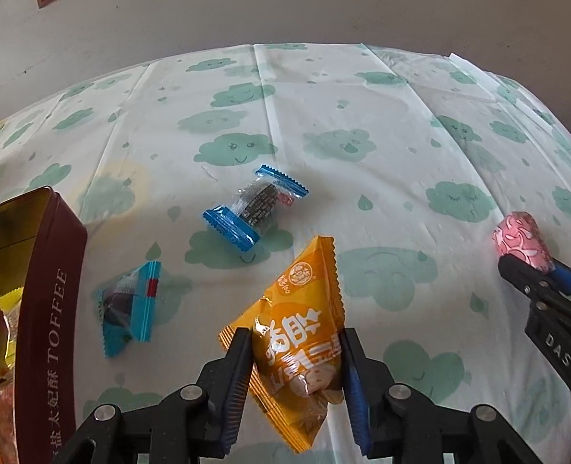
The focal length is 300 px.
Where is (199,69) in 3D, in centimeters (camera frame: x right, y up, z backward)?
(-11.9, 22.6, -35.4)

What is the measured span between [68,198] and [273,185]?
0.194 m

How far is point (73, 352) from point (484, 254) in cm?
29.5

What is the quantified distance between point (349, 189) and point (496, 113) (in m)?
0.306

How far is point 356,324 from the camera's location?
15.8 centimetres

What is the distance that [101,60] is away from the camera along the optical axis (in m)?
0.851

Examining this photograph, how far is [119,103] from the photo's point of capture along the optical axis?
31.1 cm

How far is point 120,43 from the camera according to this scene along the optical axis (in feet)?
2.696

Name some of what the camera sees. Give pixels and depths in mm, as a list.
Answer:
- orange packet (298, 342): 94 mm
- cloth (393, 136): 260 mm

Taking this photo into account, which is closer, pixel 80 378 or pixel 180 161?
pixel 80 378

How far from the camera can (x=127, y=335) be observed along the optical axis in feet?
0.483

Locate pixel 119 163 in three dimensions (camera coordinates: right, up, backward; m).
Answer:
(-0.154, 0.067, -0.241)

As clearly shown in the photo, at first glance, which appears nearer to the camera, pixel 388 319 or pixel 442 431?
pixel 442 431

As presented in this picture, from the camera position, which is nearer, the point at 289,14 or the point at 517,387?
the point at 517,387

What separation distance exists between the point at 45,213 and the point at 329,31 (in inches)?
43.70

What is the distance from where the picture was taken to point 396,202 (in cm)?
21.1

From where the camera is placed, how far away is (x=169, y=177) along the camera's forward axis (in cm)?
22.7

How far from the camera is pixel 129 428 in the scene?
58 millimetres
